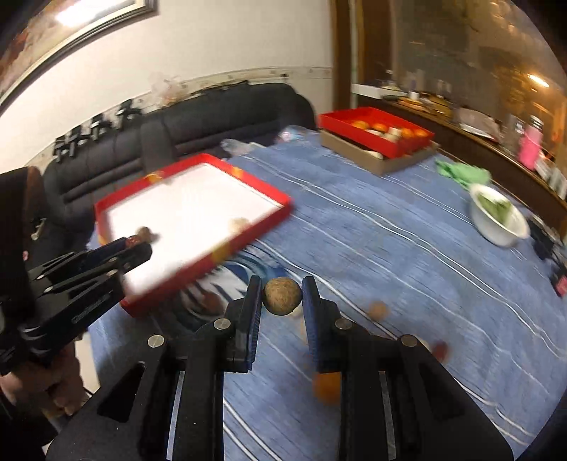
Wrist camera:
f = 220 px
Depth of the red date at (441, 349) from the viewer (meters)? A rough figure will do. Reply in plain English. The camera sees the red date at (441, 349) at a depth of 0.14 meters.
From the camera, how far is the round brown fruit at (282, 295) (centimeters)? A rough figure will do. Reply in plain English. Measured from the camera, the round brown fruit at (282, 295) is 11 centimeters away.
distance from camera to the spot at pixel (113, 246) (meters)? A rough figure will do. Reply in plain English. From the lens, the spot at pixel (113, 246) is about 0.16 meters away.
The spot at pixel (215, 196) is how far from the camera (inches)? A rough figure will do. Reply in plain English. From the lens, the spot at pixel (215, 196) is about 14 inches away.
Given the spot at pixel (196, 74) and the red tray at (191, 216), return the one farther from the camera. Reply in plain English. Comparing the red tray at (191, 216) and the spot at pixel (196, 74), the more distant object is the spot at pixel (196, 74).
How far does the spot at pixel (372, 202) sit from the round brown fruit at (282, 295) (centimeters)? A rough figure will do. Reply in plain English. The segment joining the round brown fruit at (282, 295) and the spot at pixel (372, 202) has a length of 28 centimeters.
